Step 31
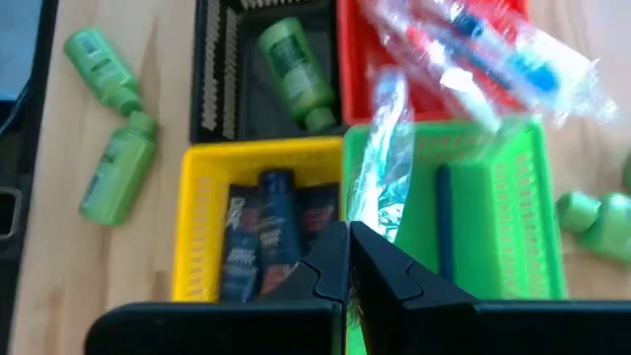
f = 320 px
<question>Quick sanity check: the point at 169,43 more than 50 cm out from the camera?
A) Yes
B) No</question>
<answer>B</answer>
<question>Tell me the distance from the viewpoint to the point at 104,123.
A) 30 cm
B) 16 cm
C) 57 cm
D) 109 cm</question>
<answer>A</answer>
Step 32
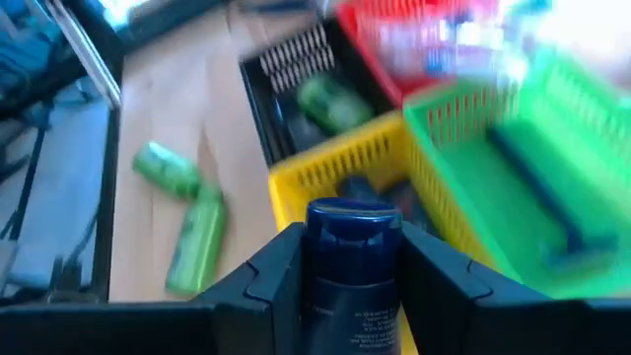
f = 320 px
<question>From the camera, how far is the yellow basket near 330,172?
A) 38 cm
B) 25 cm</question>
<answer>B</answer>
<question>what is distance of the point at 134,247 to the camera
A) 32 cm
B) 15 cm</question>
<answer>A</answer>
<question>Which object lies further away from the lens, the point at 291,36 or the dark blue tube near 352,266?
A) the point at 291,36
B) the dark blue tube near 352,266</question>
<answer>A</answer>
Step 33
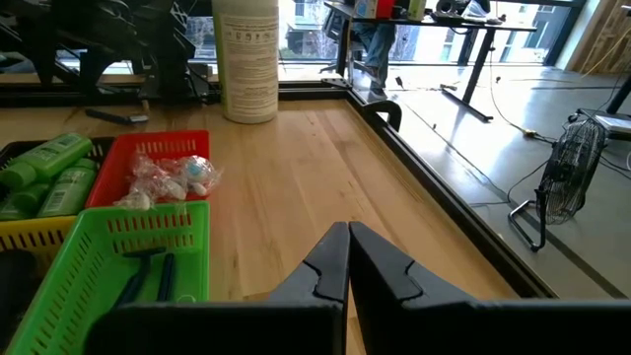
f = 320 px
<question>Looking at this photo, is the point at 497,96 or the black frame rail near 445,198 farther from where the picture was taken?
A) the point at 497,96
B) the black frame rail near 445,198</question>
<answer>A</answer>
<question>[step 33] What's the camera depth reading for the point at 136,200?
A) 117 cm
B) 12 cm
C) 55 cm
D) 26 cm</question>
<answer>D</answer>
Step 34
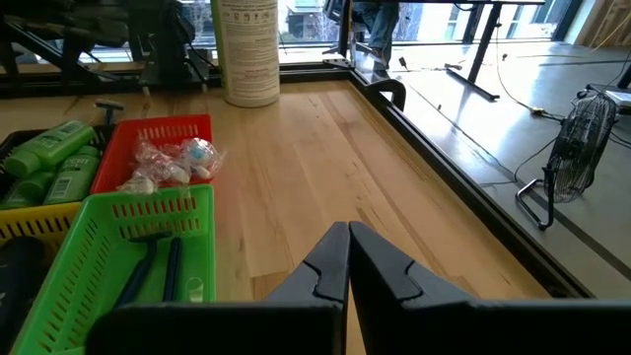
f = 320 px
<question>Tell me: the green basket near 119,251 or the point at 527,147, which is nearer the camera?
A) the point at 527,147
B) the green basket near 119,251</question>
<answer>B</answer>
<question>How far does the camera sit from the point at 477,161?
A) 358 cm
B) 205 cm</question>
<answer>B</answer>
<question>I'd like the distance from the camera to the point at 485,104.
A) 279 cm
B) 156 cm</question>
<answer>A</answer>
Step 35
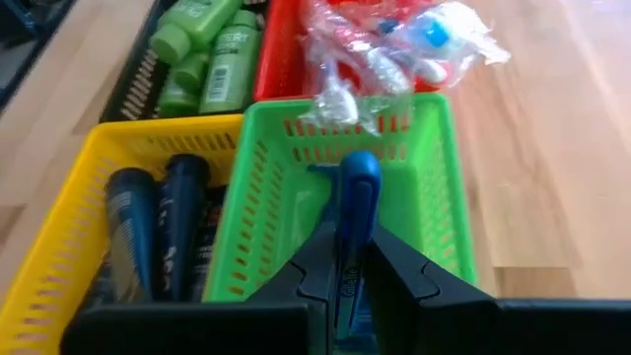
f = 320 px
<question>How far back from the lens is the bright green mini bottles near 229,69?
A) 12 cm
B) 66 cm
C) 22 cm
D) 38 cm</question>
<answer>C</answer>
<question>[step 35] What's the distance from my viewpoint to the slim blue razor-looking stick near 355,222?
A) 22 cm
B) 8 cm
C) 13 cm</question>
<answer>B</answer>
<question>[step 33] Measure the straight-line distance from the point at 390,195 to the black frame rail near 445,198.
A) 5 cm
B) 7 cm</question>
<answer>B</answer>
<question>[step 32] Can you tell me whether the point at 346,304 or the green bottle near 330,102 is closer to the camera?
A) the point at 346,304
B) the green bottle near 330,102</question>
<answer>A</answer>
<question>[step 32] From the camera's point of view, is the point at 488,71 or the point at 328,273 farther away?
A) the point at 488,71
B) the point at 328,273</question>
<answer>A</answer>
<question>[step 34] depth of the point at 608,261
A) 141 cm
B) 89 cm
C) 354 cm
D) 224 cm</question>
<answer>A</answer>
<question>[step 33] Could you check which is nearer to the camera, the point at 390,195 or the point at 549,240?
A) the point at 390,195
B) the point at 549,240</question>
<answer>A</answer>
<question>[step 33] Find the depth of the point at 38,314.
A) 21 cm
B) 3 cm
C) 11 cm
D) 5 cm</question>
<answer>A</answer>
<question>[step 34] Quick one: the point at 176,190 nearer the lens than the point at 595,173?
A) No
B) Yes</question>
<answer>B</answer>
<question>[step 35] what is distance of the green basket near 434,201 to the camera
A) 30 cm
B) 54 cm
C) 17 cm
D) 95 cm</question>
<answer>C</answer>
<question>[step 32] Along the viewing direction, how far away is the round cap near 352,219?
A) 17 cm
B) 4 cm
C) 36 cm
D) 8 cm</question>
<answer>D</answer>
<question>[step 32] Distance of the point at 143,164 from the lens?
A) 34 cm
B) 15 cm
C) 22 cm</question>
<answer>A</answer>
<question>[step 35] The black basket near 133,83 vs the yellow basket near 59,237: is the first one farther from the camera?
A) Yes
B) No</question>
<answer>A</answer>
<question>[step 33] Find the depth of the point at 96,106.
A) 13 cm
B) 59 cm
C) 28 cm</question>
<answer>B</answer>
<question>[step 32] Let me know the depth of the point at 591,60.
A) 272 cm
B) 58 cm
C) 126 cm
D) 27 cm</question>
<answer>D</answer>
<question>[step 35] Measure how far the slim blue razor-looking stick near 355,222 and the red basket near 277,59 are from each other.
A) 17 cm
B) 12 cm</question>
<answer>A</answer>
